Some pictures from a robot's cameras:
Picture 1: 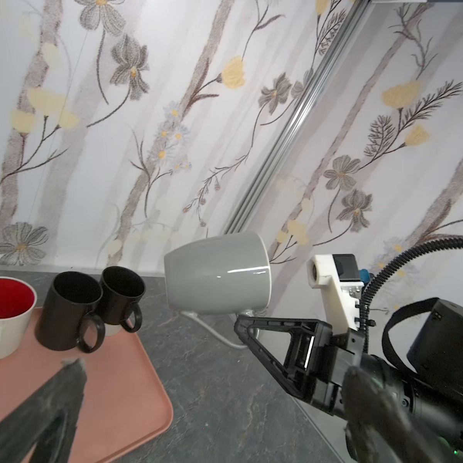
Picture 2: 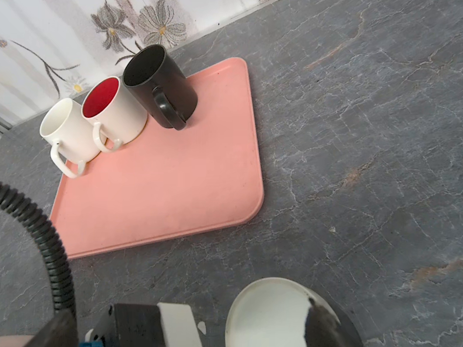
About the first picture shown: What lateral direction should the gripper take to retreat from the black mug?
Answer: right
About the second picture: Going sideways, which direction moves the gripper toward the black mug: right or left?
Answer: left
